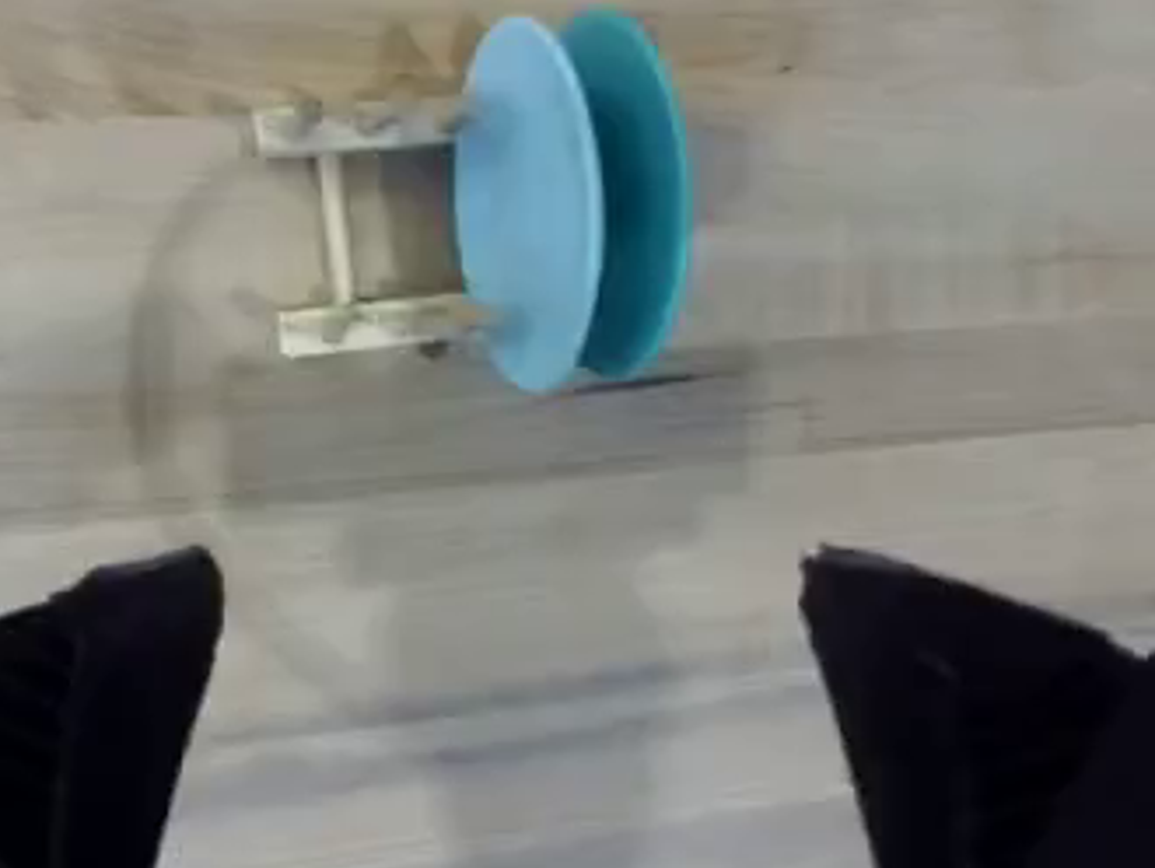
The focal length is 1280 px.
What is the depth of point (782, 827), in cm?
52.5
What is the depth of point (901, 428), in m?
0.51
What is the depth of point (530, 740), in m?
0.49
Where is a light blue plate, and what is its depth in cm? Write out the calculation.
Location: (533, 204)
Opposite edges: (530, 19), (530, 390)
Size in pixels = 390 - 19 = 371 px
Actual size ≈ 11.0 cm
Depth = focal length × actual size / size in pixels = 1280 × 11.0 / 371 = 38.0 cm
